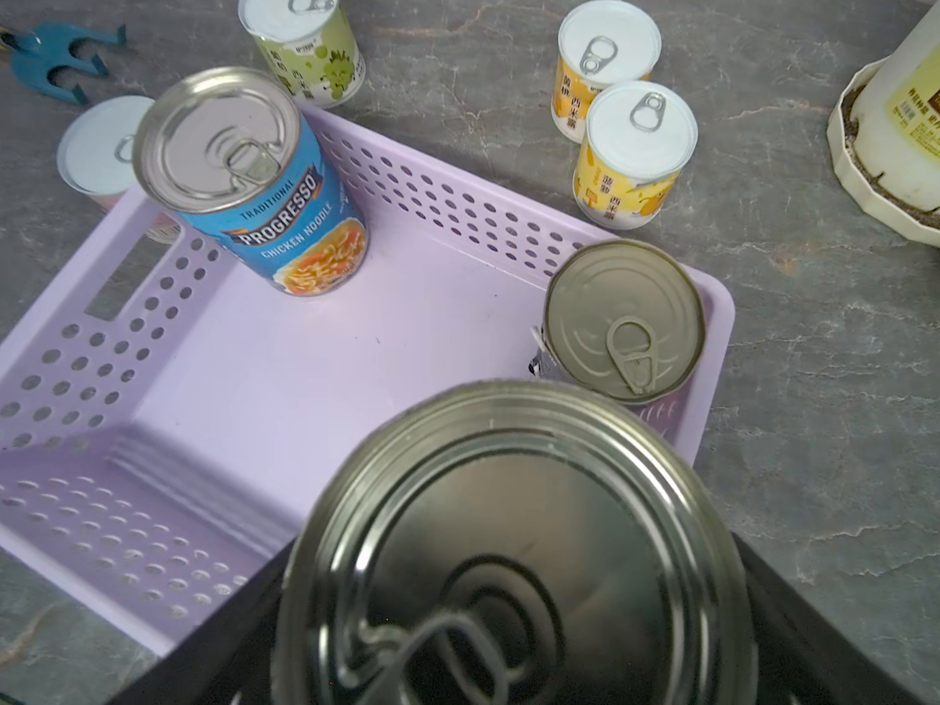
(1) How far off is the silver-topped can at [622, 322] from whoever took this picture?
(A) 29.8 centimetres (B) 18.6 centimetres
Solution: (B)
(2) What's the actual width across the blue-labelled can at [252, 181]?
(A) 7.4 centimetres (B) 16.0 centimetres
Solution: (A)
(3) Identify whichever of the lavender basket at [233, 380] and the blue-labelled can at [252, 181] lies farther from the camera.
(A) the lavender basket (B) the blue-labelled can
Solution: (A)
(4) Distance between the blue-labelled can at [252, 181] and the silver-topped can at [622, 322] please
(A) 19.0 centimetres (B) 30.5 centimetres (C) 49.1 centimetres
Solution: (A)
